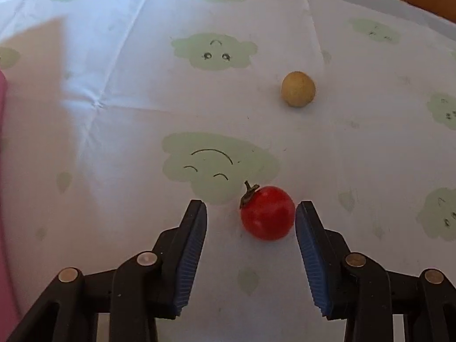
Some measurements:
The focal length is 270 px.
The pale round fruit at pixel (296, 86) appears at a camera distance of 18 centimetres.
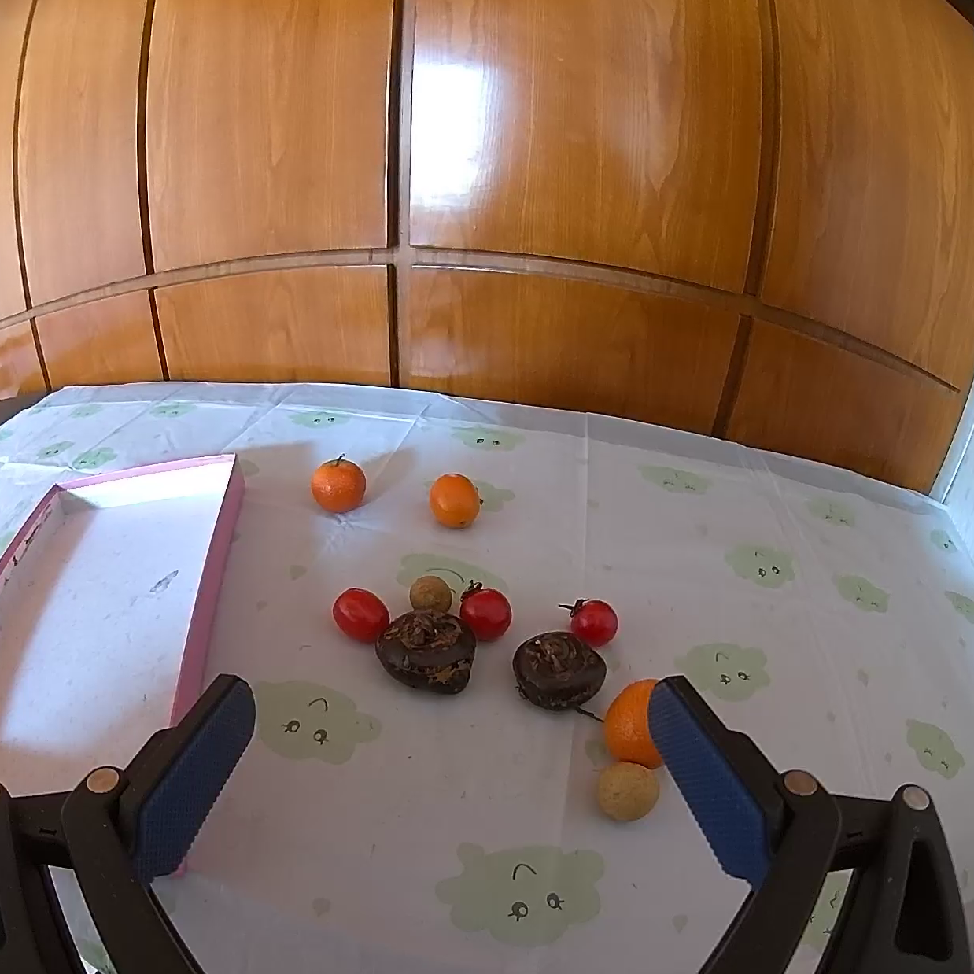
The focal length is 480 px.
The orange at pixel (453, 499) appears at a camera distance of 33 centimetres.
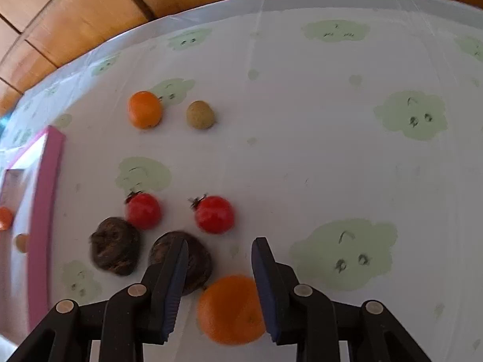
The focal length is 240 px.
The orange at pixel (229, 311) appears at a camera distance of 11 centimetres.
